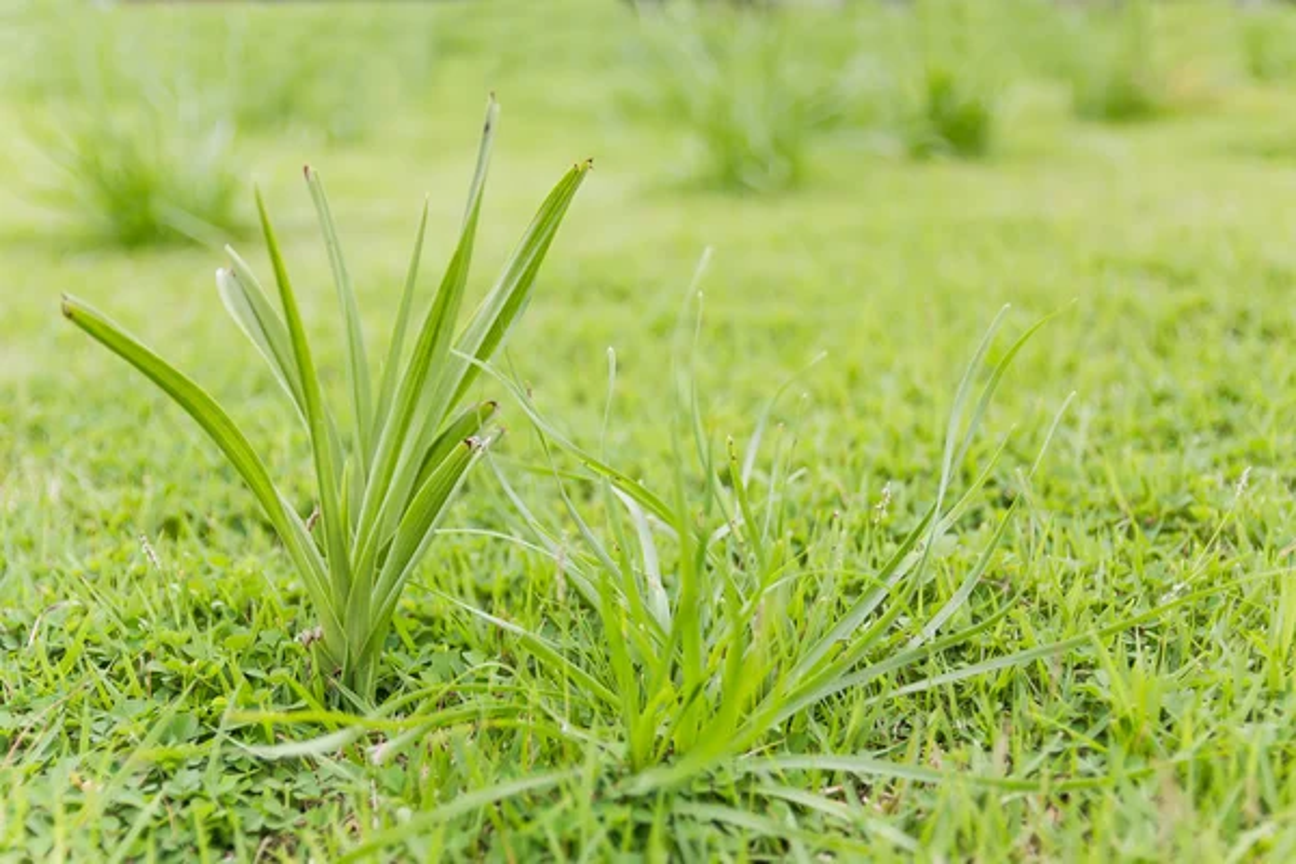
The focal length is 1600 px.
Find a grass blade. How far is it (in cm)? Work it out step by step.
Location: (314, 424)
Opposite edges: (258, 191), (344, 662)
Apparent span = sqrt((344 - 258)^2 + (662 - 191)^2) = 479 px
Physical span ≈ 17.6 cm
Distance from the camera = focal length * physical span / apparent span = 1600 * 17.6 / 479 = 58.8 cm
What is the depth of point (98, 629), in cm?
64.4
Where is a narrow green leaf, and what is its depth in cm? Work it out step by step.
Location: (417, 374)
Opposite edges: (361, 569), (495, 102)
Apparent span = sqrt((495 - 361)^2 + (569 - 102)^2) = 486 px
Physical span ≈ 18.0 cm
Distance from the camera = focal length * physical span / apparent span = 1600 * 18.0 / 486 = 59.3 cm
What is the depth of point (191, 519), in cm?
78.1
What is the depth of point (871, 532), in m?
0.715
